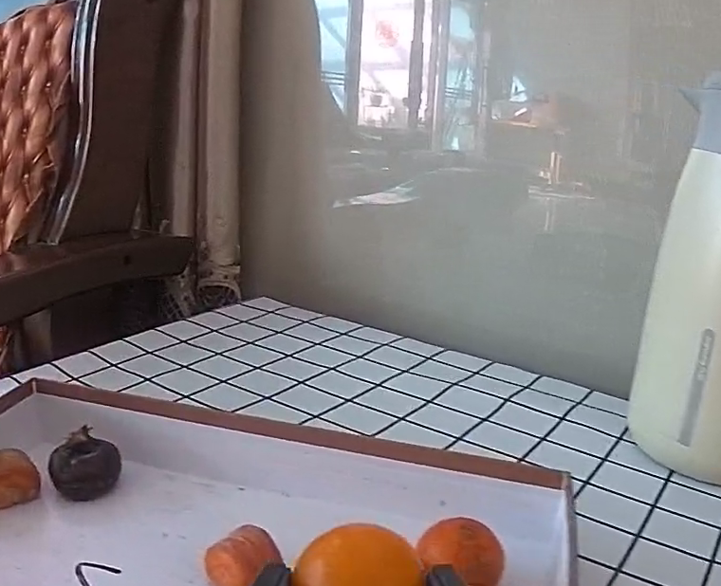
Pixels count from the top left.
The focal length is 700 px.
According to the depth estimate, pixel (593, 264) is 0.609 metres from the camera.
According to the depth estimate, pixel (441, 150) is 0.682 metres from the camera.
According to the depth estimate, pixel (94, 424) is 0.416 metres from the camera.
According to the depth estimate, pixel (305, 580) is 0.127 metres from the camera.
